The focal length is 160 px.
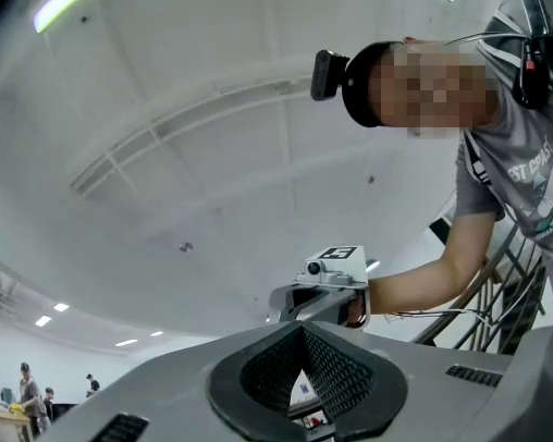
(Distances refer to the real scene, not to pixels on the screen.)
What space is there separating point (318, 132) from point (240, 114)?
1.29 metres

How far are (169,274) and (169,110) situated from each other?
298.7 cm

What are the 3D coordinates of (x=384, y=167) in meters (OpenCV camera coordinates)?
(2.586, -1.396, 3.487)

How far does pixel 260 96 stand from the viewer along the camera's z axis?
1838 millimetres

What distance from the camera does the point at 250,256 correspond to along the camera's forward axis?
4.14 m

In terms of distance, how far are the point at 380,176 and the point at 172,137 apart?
14.004 ft

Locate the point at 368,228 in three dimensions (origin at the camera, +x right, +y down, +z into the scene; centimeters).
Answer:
(298.9, 17.9, 489.0)

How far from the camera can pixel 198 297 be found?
12.069ft

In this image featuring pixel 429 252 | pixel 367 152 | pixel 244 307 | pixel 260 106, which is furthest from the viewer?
pixel 244 307

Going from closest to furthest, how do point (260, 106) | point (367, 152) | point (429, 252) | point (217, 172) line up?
1. point (260, 106)
2. point (217, 172)
3. point (367, 152)
4. point (429, 252)

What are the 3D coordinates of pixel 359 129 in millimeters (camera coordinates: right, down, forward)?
(1500, -1782, 2717)

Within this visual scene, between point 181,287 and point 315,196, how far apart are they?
11.800 feet

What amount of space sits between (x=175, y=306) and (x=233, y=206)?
241.2 cm

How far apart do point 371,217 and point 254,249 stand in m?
3.63

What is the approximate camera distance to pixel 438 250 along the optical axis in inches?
138.10

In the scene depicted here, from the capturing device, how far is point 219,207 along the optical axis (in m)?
3.01

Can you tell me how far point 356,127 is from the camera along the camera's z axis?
269.2cm

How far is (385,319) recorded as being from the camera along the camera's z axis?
6.44 m

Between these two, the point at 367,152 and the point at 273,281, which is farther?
the point at 273,281

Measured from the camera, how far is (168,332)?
98.05 inches

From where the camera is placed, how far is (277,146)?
8.543 ft

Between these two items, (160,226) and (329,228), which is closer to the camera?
(160,226)

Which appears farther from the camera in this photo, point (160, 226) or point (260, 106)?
point (160, 226)
